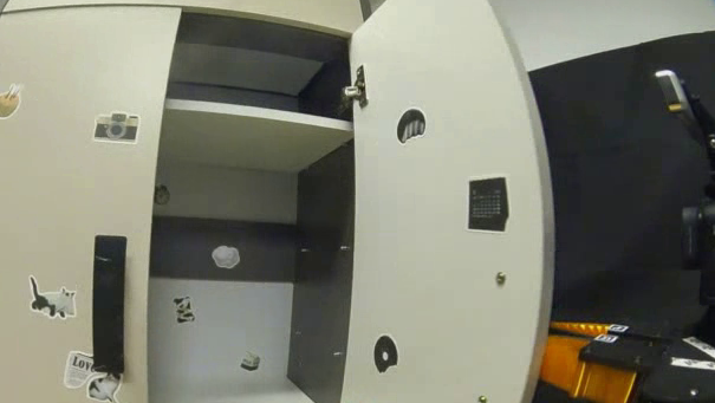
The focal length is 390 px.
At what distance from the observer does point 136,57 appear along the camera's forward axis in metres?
0.347

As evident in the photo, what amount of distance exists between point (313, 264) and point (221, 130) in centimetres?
28.5

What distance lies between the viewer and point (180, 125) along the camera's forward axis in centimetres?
44.6

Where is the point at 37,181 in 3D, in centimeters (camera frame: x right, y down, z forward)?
(-30.9, -3.5, 27.5)

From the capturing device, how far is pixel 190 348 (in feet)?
1.980

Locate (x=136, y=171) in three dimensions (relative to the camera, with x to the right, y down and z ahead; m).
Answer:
(-0.215, -0.039, 0.327)

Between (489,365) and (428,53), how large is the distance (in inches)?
11.30

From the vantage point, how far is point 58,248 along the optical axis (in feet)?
0.905

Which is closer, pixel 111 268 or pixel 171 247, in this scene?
pixel 111 268

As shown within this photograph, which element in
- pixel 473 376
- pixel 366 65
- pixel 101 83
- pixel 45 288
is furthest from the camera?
pixel 366 65

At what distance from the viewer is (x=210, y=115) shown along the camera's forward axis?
42.3 centimetres

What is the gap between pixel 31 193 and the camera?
0.270 metres

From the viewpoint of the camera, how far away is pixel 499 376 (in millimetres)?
211

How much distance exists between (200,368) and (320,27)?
2.270 feet

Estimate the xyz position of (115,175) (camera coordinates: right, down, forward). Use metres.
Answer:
(-0.234, -0.036, 0.316)

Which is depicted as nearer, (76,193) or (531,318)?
(531,318)

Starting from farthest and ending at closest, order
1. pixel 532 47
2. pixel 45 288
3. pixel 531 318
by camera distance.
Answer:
pixel 532 47 > pixel 45 288 > pixel 531 318

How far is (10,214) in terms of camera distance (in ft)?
0.837

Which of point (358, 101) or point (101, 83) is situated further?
point (358, 101)

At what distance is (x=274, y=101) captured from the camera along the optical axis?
73.6 centimetres

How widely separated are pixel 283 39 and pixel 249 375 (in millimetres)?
677

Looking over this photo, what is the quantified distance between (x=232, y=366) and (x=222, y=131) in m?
0.498
